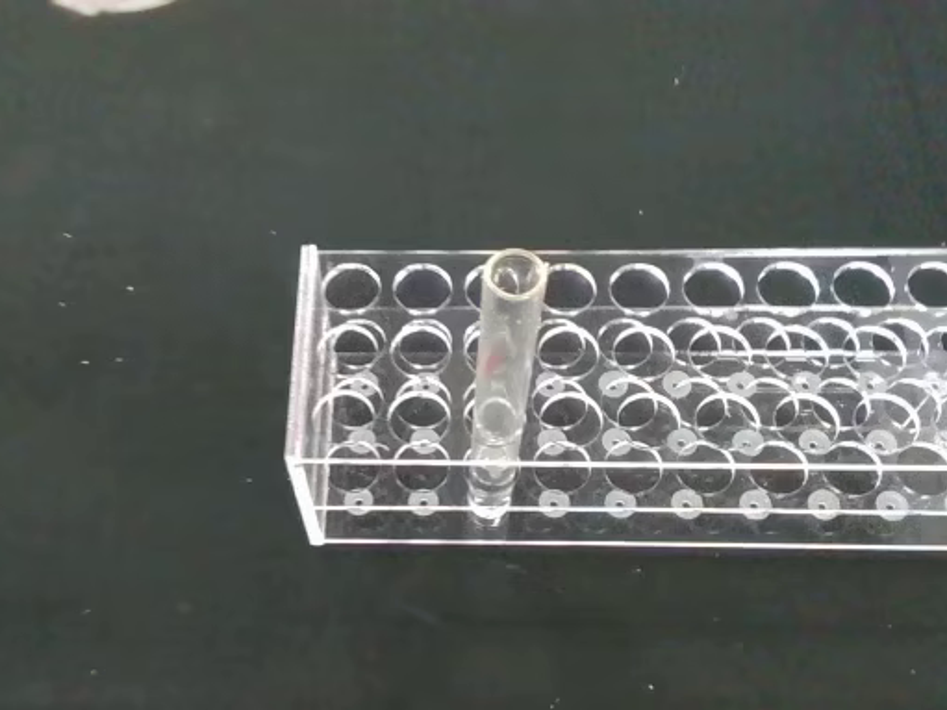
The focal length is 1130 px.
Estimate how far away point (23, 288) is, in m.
0.47
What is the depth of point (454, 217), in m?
0.47
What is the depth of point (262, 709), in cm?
38.5
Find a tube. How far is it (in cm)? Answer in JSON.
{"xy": [517, 273], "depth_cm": 28.9}
